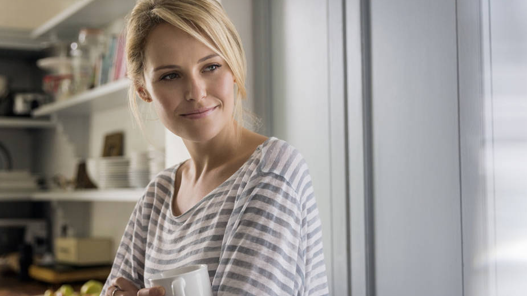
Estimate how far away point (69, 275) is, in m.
2.75
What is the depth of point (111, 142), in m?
2.84
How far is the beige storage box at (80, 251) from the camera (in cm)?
280.3
